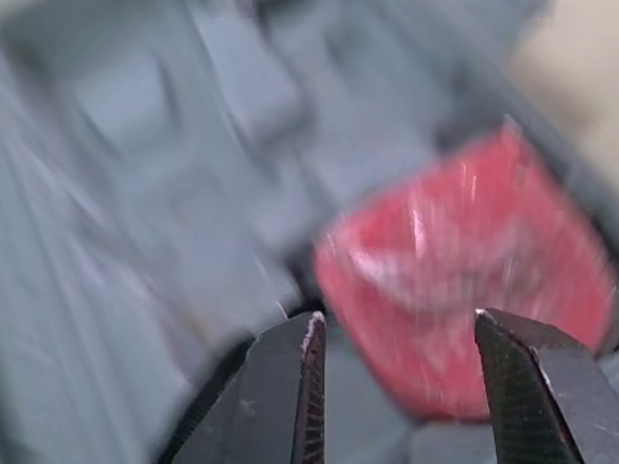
1. Do you think the surface at (445, 189) or the surface at (592, 370) is closer to the camera?
The surface at (592, 370)
2. distance the tape measure seen at (469, 275) and the surface at (592, 370)
In mm, please.
56 millimetres
3. Report the depth value at the tape measure seen at (469, 275). In mm, please.
125 millimetres
4. Estimate the real-world distance between the surface at (443, 15) and the surface at (478, 185). In mm, please.
55 millimetres
